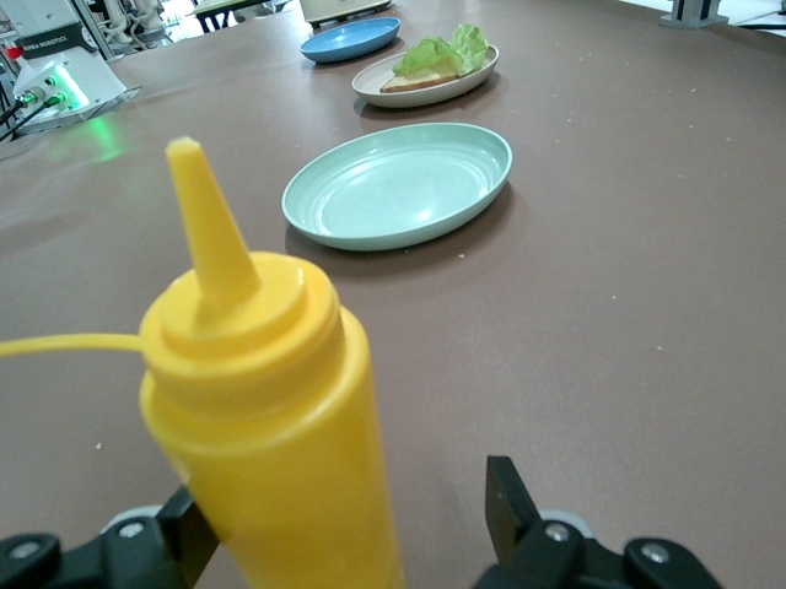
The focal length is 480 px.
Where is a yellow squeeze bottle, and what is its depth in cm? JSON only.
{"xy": [272, 405], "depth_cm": 8.3}
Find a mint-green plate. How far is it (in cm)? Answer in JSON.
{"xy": [399, 187], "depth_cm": 42.2}
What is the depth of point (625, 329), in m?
0.257
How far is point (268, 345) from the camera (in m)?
0.081
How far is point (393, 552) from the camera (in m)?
0.161
